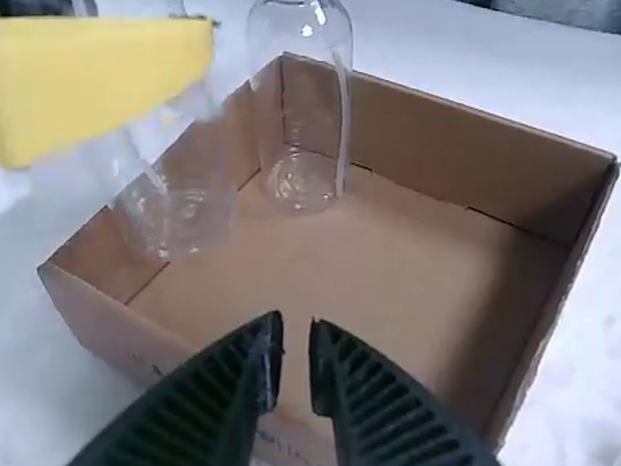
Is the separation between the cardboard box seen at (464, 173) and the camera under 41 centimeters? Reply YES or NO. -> YES
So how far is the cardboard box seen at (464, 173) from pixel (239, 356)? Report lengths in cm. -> 19.8 centimeters
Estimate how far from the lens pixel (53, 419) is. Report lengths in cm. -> 24.1 centimeters
